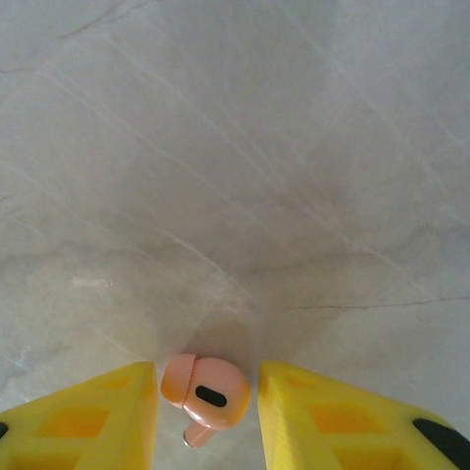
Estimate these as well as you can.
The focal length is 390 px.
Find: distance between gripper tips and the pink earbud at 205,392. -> 3 millimeters
